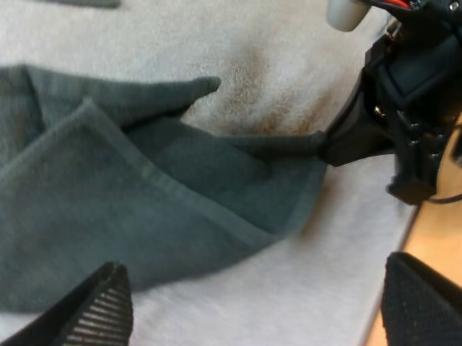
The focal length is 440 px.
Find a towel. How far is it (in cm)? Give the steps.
Pixel: (144, 209)
Edges: (163, 83), (163, 282)
Apparent size = 282 - 83 = 199 px
True size ≈ 16.0 cm
Depth = focal length · true size / apparent size = 440 · 16.0 / 199 = 35.4 cm
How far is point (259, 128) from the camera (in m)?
0.41
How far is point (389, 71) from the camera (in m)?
0.27
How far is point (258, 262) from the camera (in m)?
0.35
